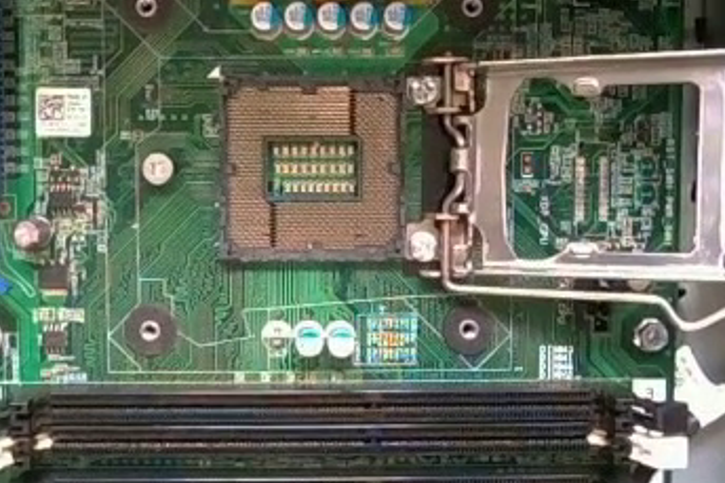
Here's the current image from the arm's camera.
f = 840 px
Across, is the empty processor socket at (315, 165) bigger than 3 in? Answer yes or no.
No.
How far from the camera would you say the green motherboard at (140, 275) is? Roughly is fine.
~8 in.
